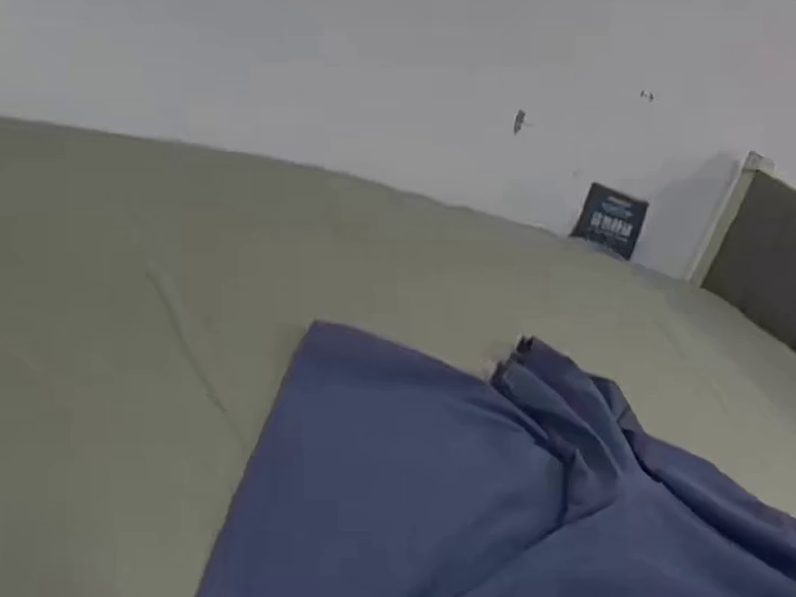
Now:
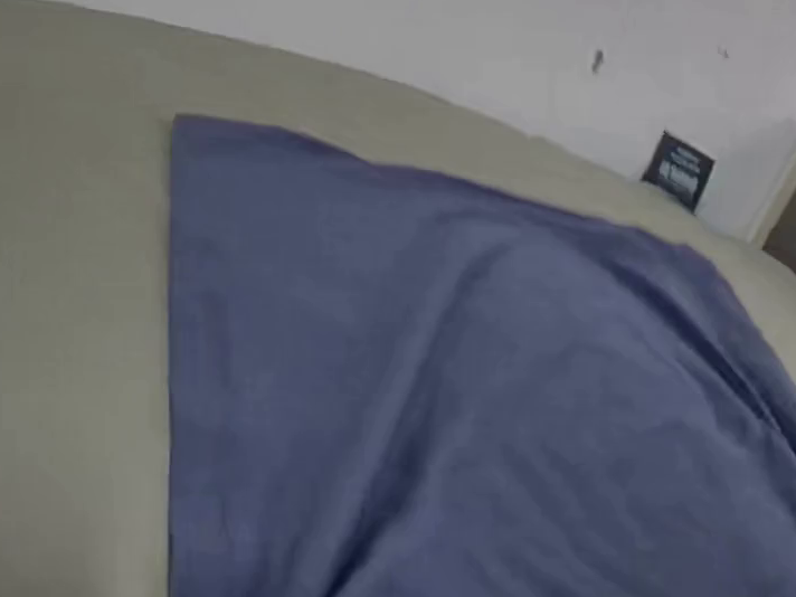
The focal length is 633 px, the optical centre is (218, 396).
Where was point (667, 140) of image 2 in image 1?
[597, 191]
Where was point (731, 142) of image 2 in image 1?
[664, 184]
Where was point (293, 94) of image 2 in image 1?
[198, 203]
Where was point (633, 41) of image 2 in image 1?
[554, 98]
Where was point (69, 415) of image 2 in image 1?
out of view
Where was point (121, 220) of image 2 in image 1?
out of view
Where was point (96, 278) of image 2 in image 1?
out of view
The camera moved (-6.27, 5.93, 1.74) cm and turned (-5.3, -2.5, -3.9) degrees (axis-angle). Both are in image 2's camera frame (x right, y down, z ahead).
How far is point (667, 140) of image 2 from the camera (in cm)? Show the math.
In image 1: (597, 191)
Lens distortion: too large to triangulate
Depth ≈ 102.3 cm
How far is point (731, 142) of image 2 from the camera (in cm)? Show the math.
In image 1: (664, 184)
Lens distortion: too large to triangulate
Depth ≈ 100.4 cm
